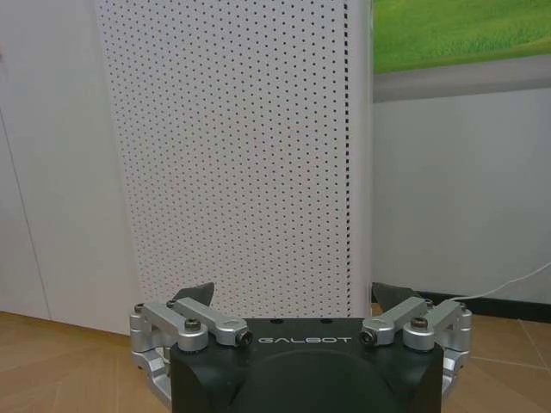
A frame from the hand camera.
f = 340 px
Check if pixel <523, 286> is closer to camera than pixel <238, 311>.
no
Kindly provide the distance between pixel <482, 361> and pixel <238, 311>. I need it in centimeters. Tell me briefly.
65.6 centimetres or so.
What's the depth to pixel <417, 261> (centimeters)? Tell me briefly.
Around 111.3 centimetres.
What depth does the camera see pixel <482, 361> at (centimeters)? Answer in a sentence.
It's about 87.0 centimetres away.
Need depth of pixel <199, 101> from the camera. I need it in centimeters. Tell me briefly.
65.7 centimetres.
